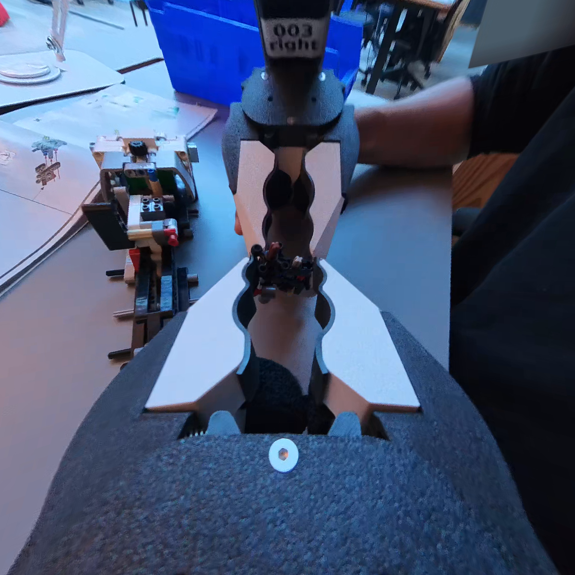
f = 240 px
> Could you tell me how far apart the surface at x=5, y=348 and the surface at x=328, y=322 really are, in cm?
22.0 cm
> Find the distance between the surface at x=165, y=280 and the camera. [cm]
18.1 cm
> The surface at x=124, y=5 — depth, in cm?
311.5 cm
